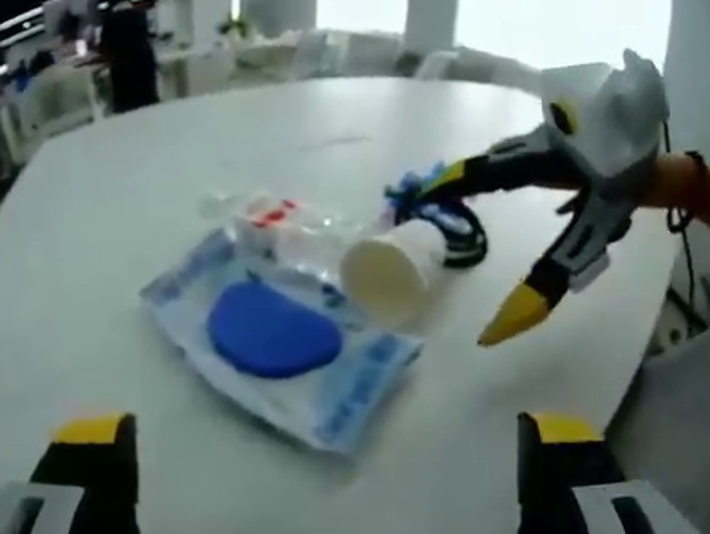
What is the depth value of pixel column 524, row 292? In cm, please.
Answer:
about 18.5cm
Distance of pixel column 249, row 425 from the lens? In cm, please.
Answer:
about 19.5cm
How far back from pixel column 563, row 239 is pixel column 234, row 294 along the optical axis? In cm, please.
Answer:
about 8.1cm
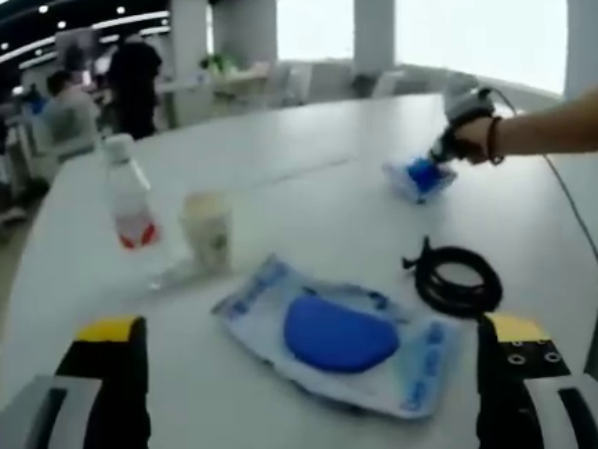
What is the depth value of pixel column 276, row 419? In cm, please.
Answer:
about 19.1cm
Distance of pixel column 151, row 323 from the lens? In cm, please.
Answer:
about 26.9cm
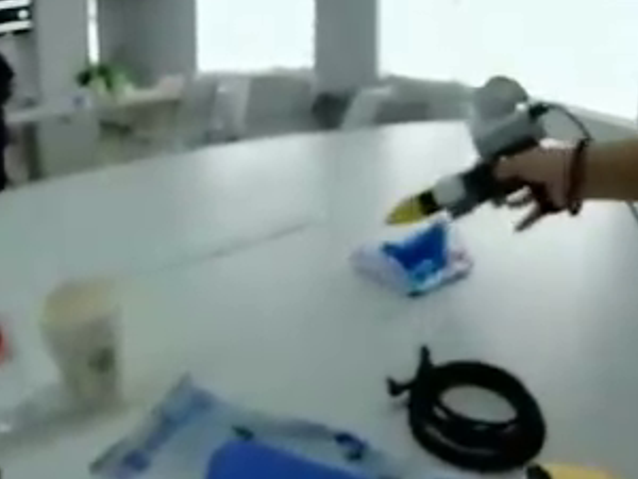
What is the depth value of pixel column 379, row 139? In cm, please.
Answer:
about 139.3cm
Distance of pixel column 149, row 145 from the lens? In cm, please.
Answer:
about 288.7cm
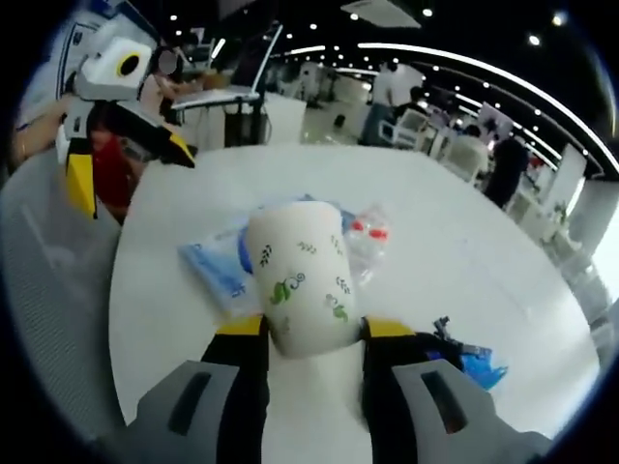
What is the depth value of pixel column 459, row 153? In cm, please.
Answer:
about 179.0cm
Distance of pixel column 309, row 383 from the lens? In cm, please.
Answer:
about 13.7cm
